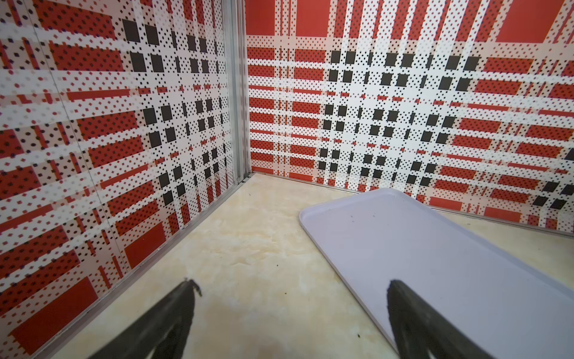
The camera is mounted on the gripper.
[request] Give the depth of pixel (112, 185) relative to the camera.
[reply] In this image, the depth of pixel (112, 185) is roughly 275 mm.
[request] Judging by depth only, is pixel (110, 226) nearer to the viewer than pixel (71, 52)? (Y/N)
[reply] N
[request] Pixel (523, 221) farther than pixel (524, 52) by?
[reply] Depth-wise, pixel (523, 221) exceeds pixel (524, 52) by 106 mm.
[request] Which is closer to where the photo was taken from, pixel (264, 328) or pixel (390, 57)?
[reply] From the camera's viewpoint, the closer of pixel (264, 328) and pixel (390, 57) is pixel (264, 328).
[request] I'd like to know the distance between pixel (112, 185) and pixel (524, 52).
[reply] The direct distance between pixel (112, 185) and pixel (524, 52) works out to 688 mm.
